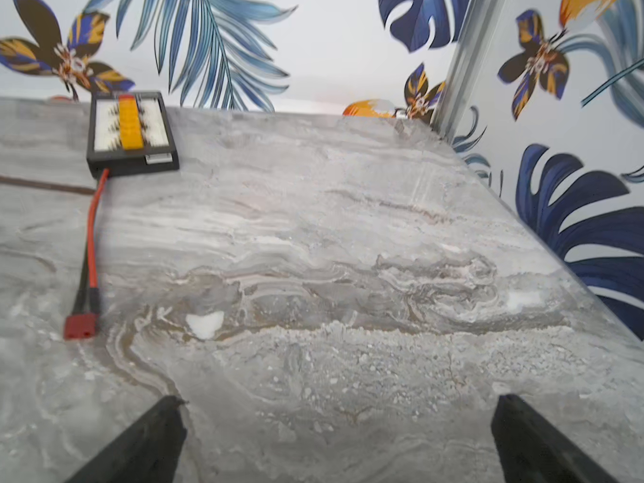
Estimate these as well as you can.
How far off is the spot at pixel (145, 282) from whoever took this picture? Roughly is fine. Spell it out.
twenty-two centimetres
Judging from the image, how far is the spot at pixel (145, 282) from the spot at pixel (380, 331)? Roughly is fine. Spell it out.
sixteen centimetres
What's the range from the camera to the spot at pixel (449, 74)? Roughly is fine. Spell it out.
forty-eight centimetres
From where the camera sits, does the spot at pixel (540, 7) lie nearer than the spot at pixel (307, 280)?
no
